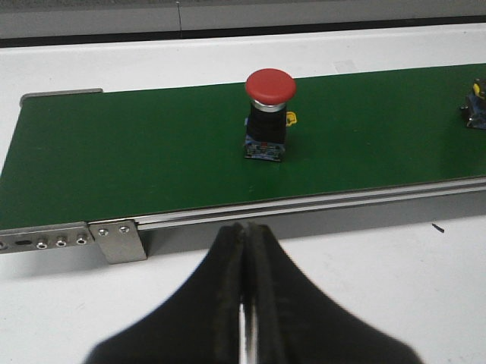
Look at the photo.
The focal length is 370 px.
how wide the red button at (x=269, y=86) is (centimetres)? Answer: Somewhere near 3.9 cm.
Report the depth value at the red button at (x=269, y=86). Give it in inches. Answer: 11.4 in from the camera.
